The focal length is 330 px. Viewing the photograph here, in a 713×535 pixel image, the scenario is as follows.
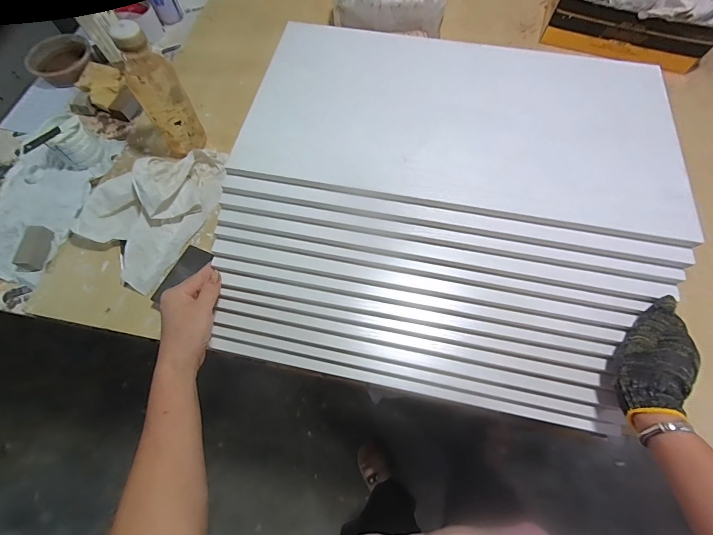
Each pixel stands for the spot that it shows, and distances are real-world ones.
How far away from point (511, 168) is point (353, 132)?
20.5 centimetres

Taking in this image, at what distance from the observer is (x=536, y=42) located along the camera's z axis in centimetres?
73.1

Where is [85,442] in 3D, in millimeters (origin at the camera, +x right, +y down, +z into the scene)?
(-1005, 651, 1210)

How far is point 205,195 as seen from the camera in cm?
53.9

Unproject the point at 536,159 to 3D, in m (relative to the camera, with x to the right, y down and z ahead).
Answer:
(0.224, -0.135, 0.407)

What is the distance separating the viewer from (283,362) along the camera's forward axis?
0.458 m

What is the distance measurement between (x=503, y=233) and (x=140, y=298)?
517mm

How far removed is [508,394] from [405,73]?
1.535ft

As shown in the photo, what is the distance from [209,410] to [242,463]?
0.736 feet

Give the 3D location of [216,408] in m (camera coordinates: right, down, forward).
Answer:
(-0.519, 0.526, 1.212)

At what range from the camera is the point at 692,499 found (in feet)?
0.997

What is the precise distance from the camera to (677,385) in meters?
0.352

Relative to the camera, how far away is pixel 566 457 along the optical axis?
111.0 cm

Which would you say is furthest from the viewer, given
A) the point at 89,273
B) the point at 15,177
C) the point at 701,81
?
the point at 701,81

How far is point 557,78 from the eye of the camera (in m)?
0.445

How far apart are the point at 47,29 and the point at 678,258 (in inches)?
88.38

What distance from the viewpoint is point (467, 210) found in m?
0.387

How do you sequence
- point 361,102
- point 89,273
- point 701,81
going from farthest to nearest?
point 701,81 > point 89,273 > point 361,102

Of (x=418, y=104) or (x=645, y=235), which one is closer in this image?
(x=645, y=235)

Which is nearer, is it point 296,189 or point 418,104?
point 296,189

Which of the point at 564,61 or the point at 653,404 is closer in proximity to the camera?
the point at 653,404

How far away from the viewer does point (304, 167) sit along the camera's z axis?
15.93 inches

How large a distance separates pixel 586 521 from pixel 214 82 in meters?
1.610
